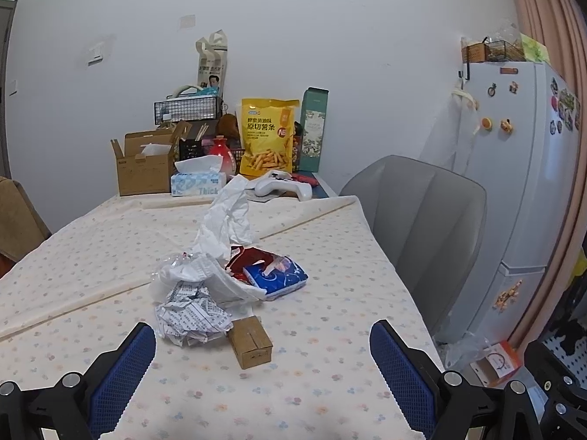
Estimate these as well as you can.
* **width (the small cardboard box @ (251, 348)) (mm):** 36
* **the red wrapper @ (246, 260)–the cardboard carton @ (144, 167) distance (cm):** 50.6
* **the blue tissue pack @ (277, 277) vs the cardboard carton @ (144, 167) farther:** cardboard carton
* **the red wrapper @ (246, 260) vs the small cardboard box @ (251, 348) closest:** small cardboard box
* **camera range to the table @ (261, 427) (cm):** 18.7
